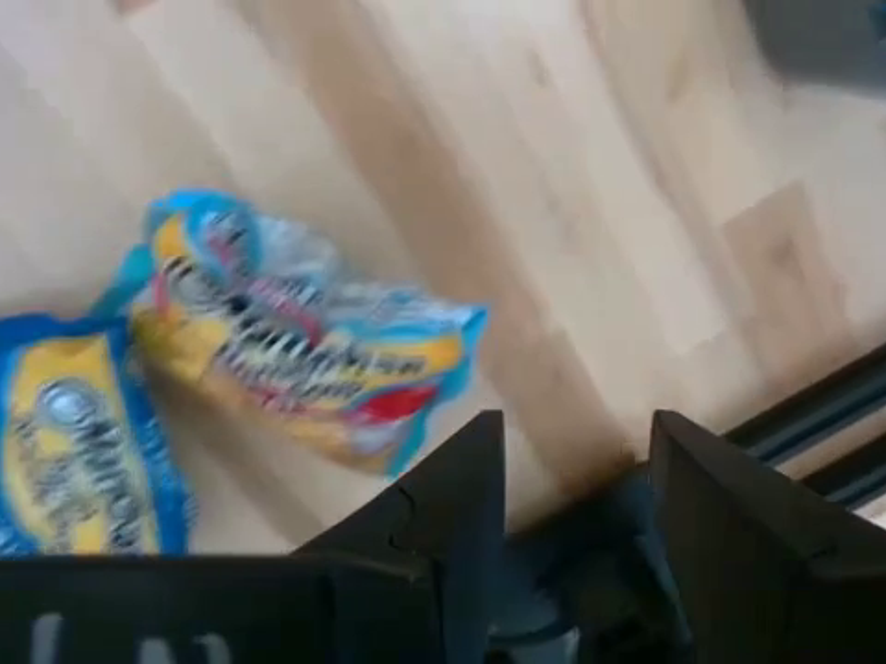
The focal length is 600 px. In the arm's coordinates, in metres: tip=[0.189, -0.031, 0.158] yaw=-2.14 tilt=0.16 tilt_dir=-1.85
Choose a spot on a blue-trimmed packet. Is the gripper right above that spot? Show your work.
Blue-trimmed packet: pixel (28, 460)
Where the gripper would land: (490, 263)
Offset right in the image ≈ -0.178 m
Offset up in the image ≈ -0.059 m
Image right, in the arm's axes = (cos(yaw), sin(yaw)) = (cos(-2.14), sin(-2.14)) = (-0.539, -0.842)
Image up, in the arm's axes = (-sin(yaw), cos(yaw)) = (0.842, -0.539)
Move = offset right · image right + offset up · image up = -0.178 · (-0.539, -0.842) + (-0.059) · (0.842, -0.539) = (0.046, 0.182) m
New position = tip + move = (0.189, -0.031) + (0.046, 0.182) = (0.235, 0.151) m
Length of the move = √(0.046² + 0.182²) = 0.188 m
Lined up (within 0.02 m)? 0.188 ≥ 0.02, so no
